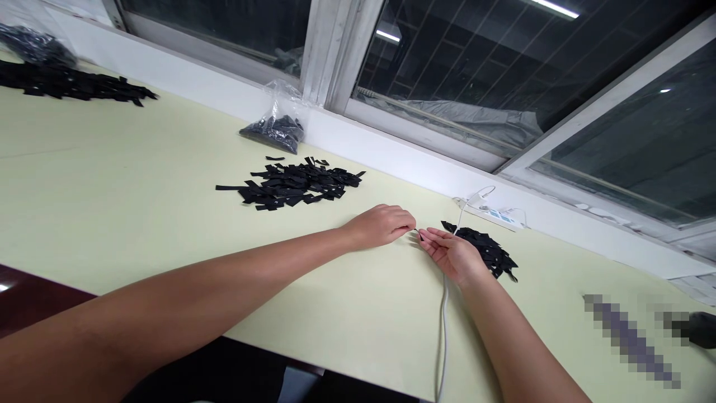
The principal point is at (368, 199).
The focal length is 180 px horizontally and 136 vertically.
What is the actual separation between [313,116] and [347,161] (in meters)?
0.21

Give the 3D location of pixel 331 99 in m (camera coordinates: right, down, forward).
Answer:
(-0.127, -0.460, 0.623)

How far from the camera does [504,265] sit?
0.43 meters

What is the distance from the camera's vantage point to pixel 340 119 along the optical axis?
579 millimetres

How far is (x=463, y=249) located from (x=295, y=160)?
0.50 m

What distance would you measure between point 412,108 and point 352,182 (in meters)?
0.56

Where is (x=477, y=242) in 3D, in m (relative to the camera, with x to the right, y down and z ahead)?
(0.265, 0.137, 0.435)

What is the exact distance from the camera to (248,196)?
13.46 inches

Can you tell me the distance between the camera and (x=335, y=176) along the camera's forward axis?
1.608 ft

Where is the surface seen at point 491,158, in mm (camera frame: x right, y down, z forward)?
(457, -200, 661)

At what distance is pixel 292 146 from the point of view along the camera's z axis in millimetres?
539

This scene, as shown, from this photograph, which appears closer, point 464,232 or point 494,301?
point 494,301

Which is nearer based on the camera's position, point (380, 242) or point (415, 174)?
point (380, 242)

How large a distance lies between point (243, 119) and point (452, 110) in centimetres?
78.5

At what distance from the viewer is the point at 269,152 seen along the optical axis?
0.51 m

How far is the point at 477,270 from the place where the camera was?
0.28 m

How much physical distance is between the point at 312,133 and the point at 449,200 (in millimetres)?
582

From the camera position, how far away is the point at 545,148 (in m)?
0.56

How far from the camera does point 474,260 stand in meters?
0.29

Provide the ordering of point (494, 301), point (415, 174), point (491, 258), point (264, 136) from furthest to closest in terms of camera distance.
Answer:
point (415, 174) → point (264, 136) → point (491, 258) → point (494, 301)

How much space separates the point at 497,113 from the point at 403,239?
781 millimetres

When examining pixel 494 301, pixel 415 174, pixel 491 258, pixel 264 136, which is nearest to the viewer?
pixel 494 301
